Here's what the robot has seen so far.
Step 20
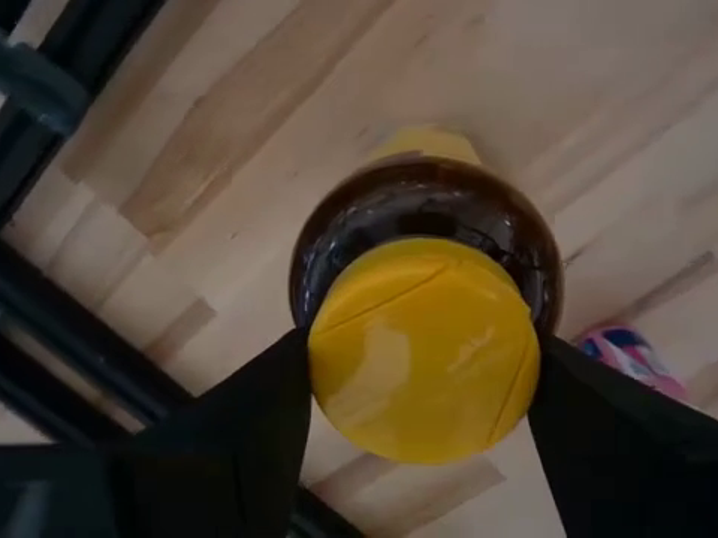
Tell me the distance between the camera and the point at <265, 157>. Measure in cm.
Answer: about 22.1 centimeters
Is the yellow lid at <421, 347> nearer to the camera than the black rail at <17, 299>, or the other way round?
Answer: the yellow lid
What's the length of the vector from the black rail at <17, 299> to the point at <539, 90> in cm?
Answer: about 26.7 centimeters
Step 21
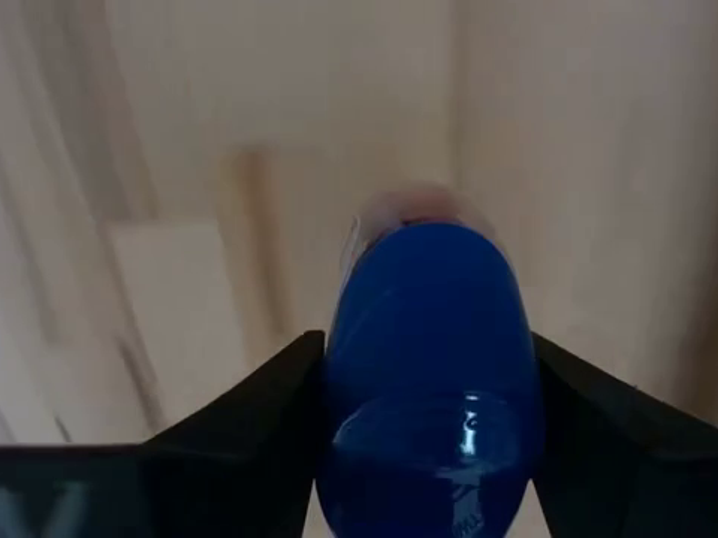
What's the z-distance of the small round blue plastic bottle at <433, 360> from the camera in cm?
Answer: about 7.7 centimeters
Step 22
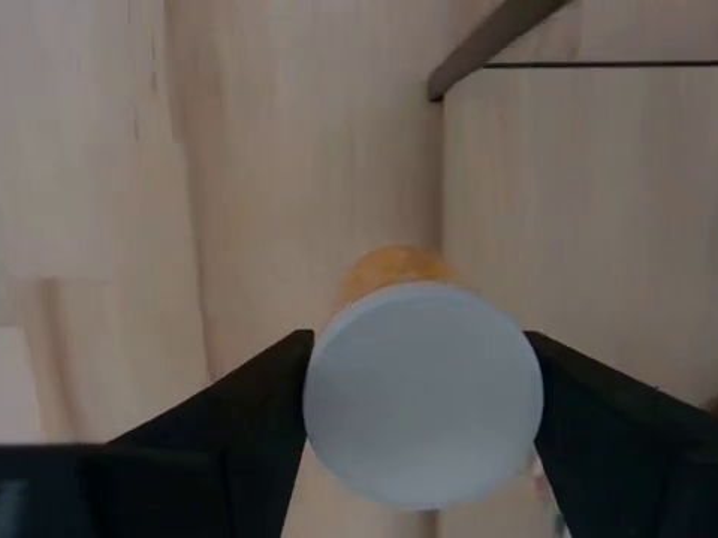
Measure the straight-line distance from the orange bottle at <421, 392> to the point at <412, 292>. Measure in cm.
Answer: about 1.8 centimeters
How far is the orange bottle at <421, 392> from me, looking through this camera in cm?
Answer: about 8.7 centimeters
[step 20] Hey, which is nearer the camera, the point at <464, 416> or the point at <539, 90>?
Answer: the point at <464, 416>
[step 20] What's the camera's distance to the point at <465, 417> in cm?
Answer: about 9.1 centimeters
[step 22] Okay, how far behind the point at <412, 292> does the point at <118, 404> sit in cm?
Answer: about 17.8 centimeters
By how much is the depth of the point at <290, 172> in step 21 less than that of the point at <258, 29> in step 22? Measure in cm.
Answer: 3.4 centimeters
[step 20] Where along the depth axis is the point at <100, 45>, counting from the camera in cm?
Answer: about 19.3 centimeters
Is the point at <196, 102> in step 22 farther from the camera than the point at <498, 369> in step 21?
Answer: yes
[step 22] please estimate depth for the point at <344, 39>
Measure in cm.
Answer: about 22.0 centimeters
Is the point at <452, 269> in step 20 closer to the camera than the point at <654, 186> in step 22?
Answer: yes
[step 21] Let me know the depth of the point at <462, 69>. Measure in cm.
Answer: about 17.3 centimeters
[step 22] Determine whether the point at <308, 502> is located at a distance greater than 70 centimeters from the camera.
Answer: no
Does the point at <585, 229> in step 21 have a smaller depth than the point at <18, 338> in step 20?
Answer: yes
